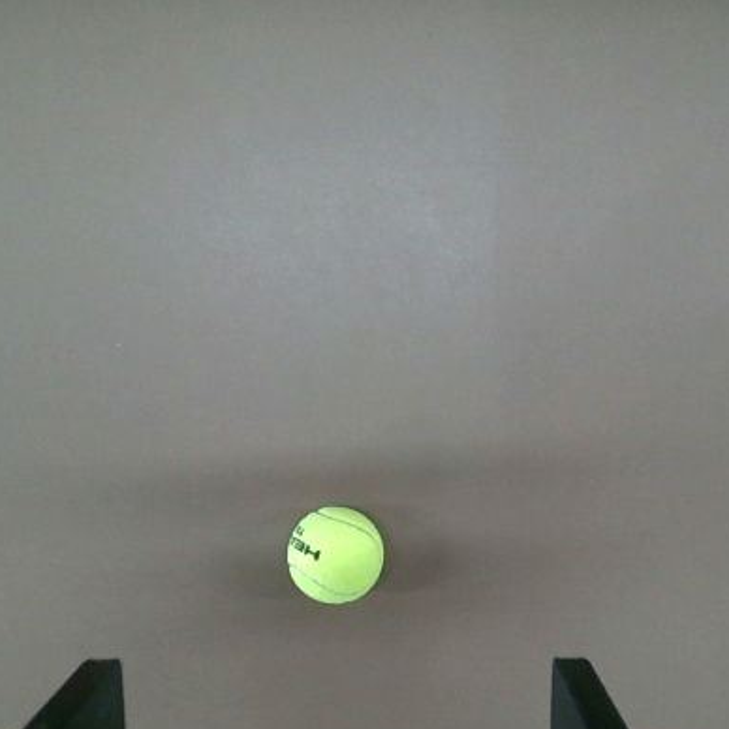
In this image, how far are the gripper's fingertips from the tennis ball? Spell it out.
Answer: thirty-one centimetres
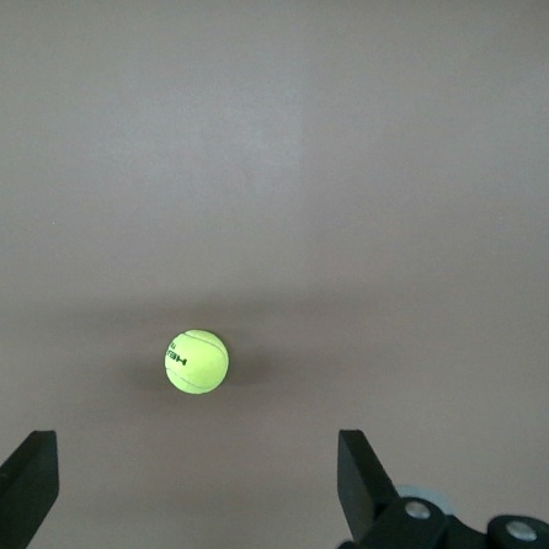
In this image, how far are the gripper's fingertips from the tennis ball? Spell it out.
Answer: thirty-one centimetres
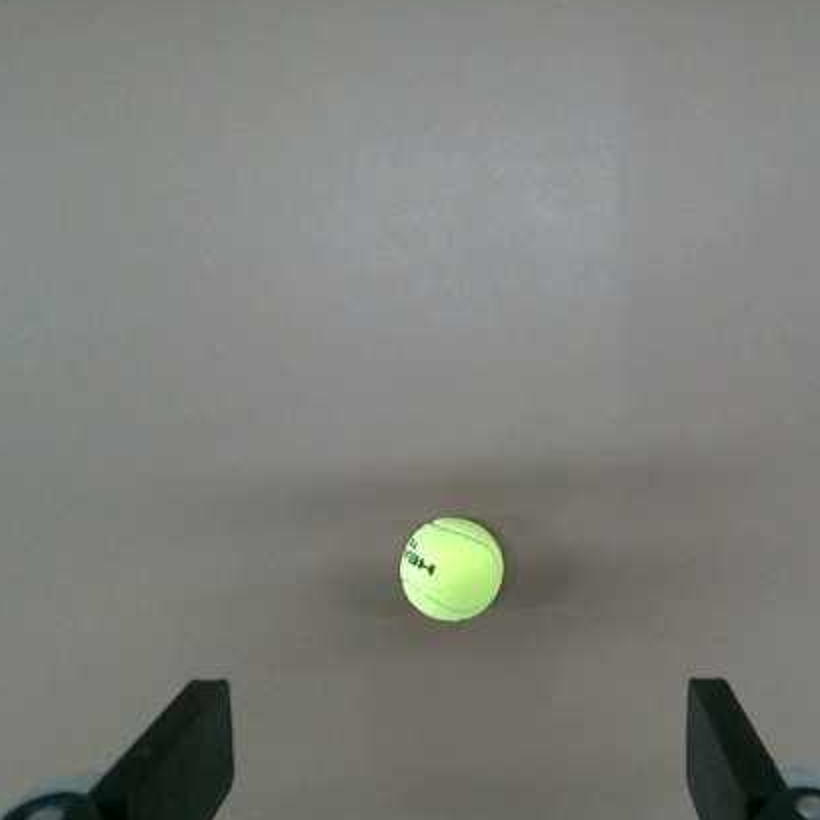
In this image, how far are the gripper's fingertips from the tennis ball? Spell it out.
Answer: thirty-one centimetres
